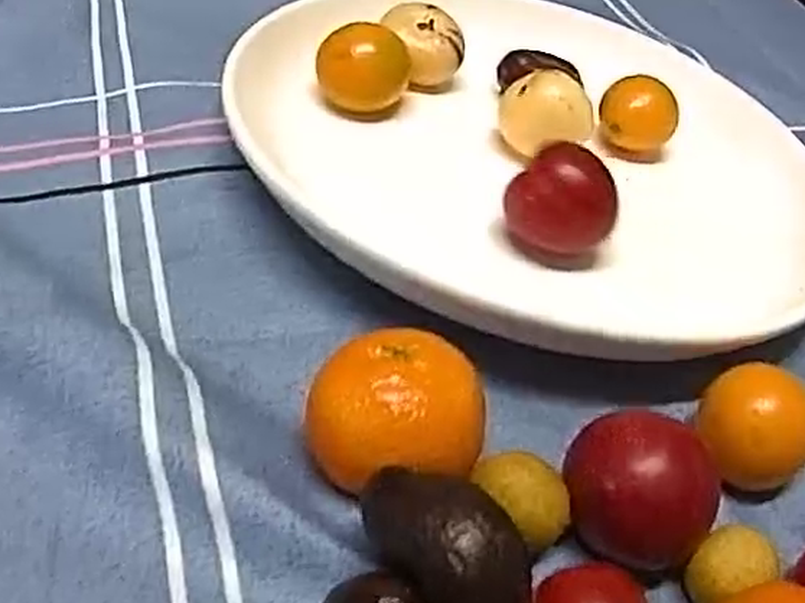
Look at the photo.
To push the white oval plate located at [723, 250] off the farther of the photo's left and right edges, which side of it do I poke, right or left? right
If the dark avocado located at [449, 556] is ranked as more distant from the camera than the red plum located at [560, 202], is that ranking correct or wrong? wrong
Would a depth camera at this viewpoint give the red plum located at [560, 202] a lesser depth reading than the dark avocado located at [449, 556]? no
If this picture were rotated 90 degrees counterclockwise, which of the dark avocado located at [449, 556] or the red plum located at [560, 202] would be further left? the red plum
